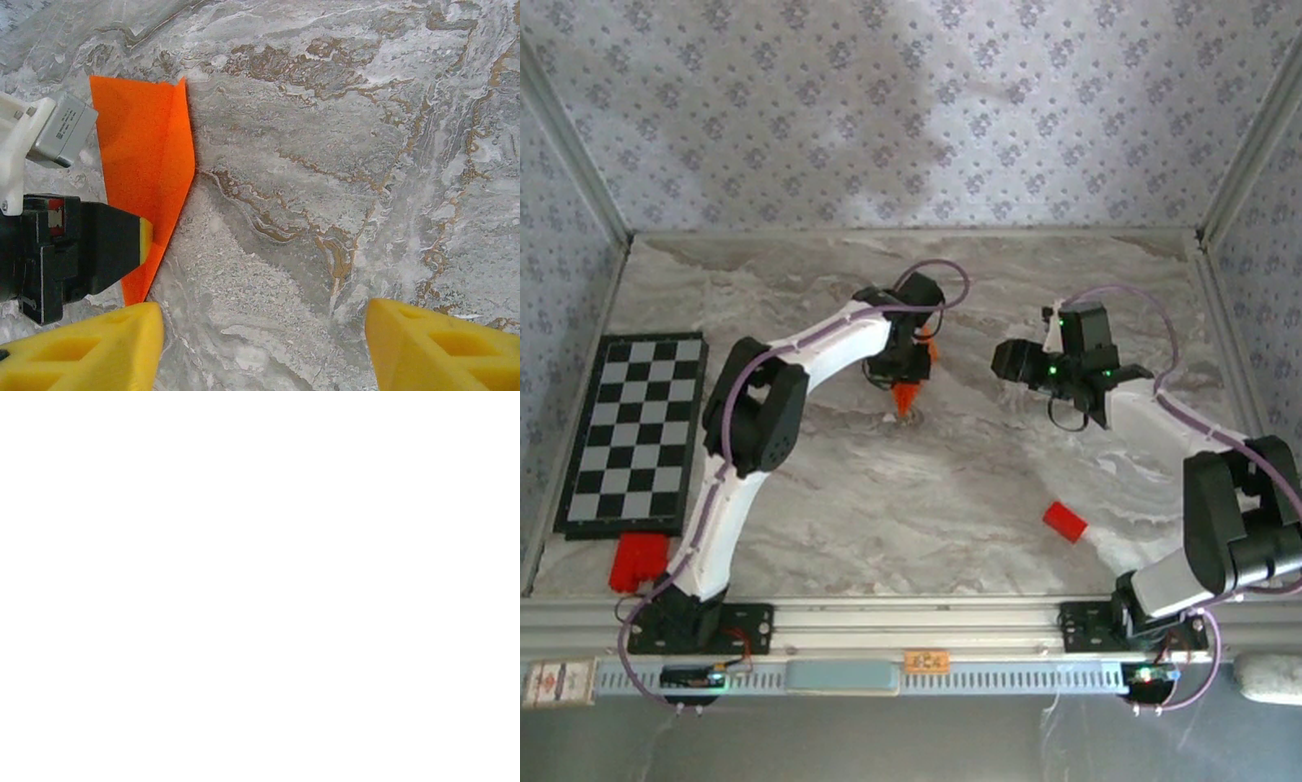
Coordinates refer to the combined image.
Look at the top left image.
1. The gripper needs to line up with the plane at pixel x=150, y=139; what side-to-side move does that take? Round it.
left by 9 cm
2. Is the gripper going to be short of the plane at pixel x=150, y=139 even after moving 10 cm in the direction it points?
yep
